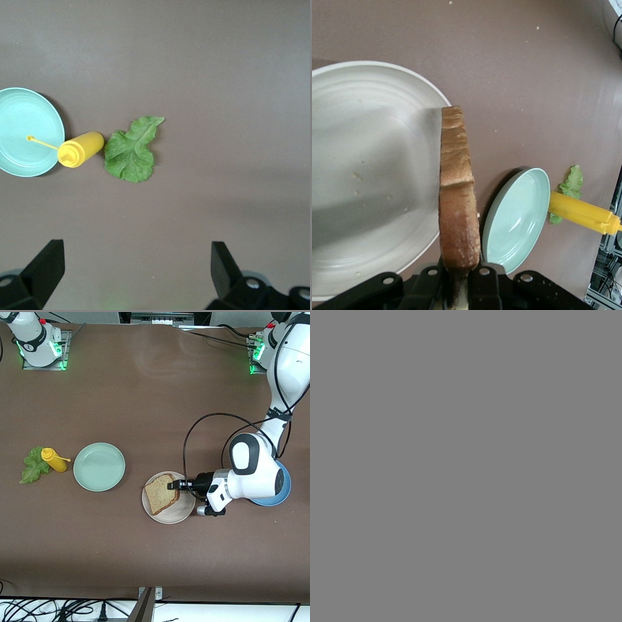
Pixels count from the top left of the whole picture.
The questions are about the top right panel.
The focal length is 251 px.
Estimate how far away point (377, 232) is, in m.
0.245
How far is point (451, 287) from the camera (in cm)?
12.1
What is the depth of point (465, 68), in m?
0.296
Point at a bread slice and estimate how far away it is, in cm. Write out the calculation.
Position in the image: (457, 207)
Endpoints: (439, 194), (474, 191)
Span in the image = sqrt((474 - 439)^2 + (194 - 191)^2) = 35 px
True span: about 1.7 cm
Depth = focal length * true span / span in the image = 251 * 1.7 / 35 = 12.2 cm
